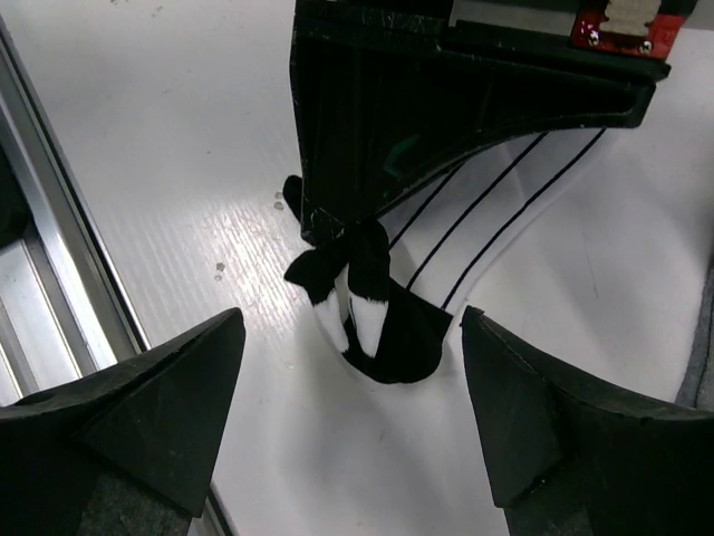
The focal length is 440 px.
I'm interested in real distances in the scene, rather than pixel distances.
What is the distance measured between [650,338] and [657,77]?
0.437ft

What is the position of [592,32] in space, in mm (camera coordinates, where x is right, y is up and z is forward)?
(48, 49, 91)

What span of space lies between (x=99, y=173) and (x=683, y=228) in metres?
0.270

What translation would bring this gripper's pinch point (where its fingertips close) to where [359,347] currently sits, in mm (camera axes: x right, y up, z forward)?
(3, -12, 17)

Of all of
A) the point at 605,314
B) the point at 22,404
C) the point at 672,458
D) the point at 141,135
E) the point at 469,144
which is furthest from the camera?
the point at 141,135

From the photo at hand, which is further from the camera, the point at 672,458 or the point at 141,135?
the point at 141,135

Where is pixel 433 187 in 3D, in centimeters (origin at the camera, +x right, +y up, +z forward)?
(3.0, 3.6, 19.8)

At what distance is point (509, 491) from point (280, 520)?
0.428 ft

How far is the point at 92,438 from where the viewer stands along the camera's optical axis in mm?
69

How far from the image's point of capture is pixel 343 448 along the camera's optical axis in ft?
0.627

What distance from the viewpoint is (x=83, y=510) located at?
0.228 ft

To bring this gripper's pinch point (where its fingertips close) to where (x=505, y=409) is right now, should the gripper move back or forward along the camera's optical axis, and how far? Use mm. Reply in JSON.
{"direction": "back", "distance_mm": 50}

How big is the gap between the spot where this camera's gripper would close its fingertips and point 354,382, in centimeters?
5.5

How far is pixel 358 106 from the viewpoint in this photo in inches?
5.41

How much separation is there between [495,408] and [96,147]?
0.214 m

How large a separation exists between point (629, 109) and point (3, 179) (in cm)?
25.5

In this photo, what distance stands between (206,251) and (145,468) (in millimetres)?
131

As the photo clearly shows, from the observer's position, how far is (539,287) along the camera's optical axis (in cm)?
19.2

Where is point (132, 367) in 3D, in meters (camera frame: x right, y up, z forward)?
(-0.050, -0.022, 0.094)

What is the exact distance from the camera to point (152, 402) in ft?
0.287

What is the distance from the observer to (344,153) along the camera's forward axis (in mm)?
152

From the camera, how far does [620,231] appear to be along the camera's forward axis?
19.2 centimetres

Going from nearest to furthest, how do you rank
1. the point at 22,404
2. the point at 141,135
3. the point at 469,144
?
the point at 22,404 < the point at 469,144 < the point at 141,135

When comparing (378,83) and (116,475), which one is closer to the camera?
(116,475)

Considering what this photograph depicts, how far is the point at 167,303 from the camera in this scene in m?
0.202

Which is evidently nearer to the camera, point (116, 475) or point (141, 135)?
point (116, 475)

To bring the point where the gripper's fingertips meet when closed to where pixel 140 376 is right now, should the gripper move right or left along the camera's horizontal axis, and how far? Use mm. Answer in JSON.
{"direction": "left", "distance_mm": 40}
